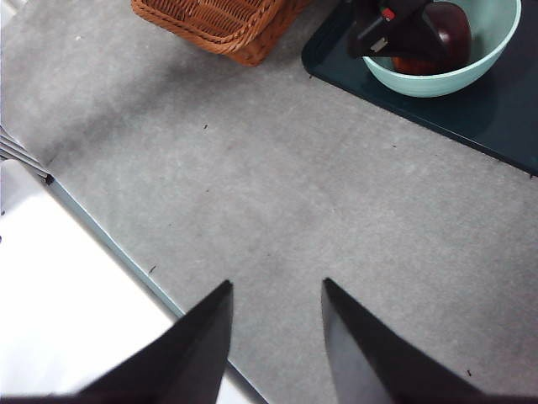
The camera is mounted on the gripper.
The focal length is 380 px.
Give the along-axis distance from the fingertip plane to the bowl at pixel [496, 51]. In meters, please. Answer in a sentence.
The fingertips would draw even with the bowl at pixel [496, 51] after a forward move of 0.178 meters.
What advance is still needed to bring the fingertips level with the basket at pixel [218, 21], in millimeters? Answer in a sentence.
The approach depth from the fingertips to the basket at pixel [218, 21] is about 395 millimeters.
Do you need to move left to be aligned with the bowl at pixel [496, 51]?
No.
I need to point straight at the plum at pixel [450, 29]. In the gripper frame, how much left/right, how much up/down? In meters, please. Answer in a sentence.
The in-plane displacement from the gripper axis to the plum at pixel [450, 29] amounts to 0.130 meters right and 0.088 meters up.
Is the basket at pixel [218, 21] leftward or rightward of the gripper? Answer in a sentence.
The basket at pixel [218, 21] is positioned to the gripper's left.
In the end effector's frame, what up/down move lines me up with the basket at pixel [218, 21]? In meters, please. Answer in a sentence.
The gripper's vertical error to the basket at pixel [218, 21], expressed in its own frame, is 0.107 meters up.
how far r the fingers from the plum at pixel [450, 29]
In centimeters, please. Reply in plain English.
Straight-line range from the fingertips to the plum at pixel [450, 29]: 26.0 centimeters.
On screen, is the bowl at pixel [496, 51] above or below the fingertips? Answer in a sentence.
The bowl at pixel [496, 51] appears above the fingertips in the 2D image.
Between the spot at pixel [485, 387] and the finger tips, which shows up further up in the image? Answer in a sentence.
In the image, the finger tips appear further up.
